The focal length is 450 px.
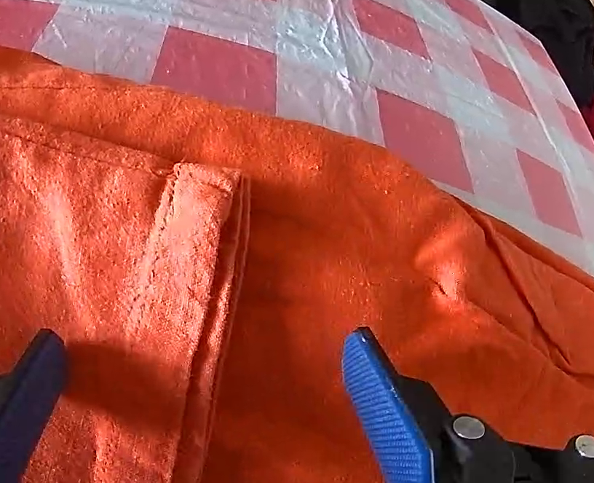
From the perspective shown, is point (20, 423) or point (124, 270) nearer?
point (20, 423)

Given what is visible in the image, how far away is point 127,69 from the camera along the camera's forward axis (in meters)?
0.17

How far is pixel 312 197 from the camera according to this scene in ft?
0.47

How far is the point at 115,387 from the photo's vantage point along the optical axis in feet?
0.35

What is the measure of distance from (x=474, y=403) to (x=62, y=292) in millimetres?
139

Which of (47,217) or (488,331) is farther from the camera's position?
(488,331)

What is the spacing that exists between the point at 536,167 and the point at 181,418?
0.881ft

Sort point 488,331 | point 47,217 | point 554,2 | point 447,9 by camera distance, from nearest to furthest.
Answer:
point 47,217
point 488,331
point 447,9
point 554,2

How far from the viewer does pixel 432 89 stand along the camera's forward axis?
0.26 meters

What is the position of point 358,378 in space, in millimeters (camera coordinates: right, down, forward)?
(16, 34, 110)

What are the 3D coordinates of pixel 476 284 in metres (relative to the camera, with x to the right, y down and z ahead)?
(0.068, 0.016, 0.159)

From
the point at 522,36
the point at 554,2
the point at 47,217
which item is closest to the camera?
the point at 47,217

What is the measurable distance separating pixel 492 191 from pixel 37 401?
9.08 inches

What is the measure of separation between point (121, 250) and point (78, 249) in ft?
0.04

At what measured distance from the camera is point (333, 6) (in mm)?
261

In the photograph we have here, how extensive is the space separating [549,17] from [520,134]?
1.590 ft

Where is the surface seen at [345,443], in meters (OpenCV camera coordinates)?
(0.016, 0.060, 0.125)

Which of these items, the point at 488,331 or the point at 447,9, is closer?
the point at 488,331

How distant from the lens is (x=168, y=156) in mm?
133

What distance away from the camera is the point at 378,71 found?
0.24m

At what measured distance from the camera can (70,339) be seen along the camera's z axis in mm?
107

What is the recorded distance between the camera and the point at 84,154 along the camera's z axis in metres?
0.12

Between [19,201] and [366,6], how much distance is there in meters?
0.26
